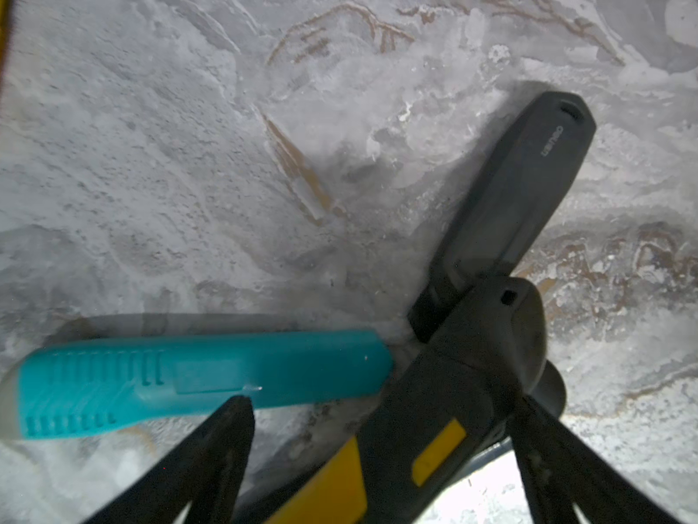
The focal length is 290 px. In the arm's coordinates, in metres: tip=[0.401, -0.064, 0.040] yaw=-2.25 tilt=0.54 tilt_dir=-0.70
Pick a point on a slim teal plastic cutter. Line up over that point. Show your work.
Slim teal plastic cutter: pixel (197, 376)
Where the gripper would land: (384, 416)
Error right in the image ≈ -0.070 m
Error up in the image ≈ 0.007 m
Image right, in the arm's axes = (cos(yaw), sin(yaw)) = (cos(-2.25), sin(-2.25)) = (-0.628, -0.778)
Image up, in the arm's axes = (-sin(yaw), cos(yaw)) = (0.778, -0.628)
Move = error right × image right + error up × image up = -0.070 × (-0.628, -0.778) + 0.007 × (0.778, -0.628) = (0.049, 0.050) m
Target = tip + move = (0.401, -0.064) + (0.049, 0.050) = (0.450, -0.014) m
Distance to move = √(0.049² + 0.050²) = 0.070 m
Already lined up (within 0.02 m)? 0.070 ≥ 0.02, so no
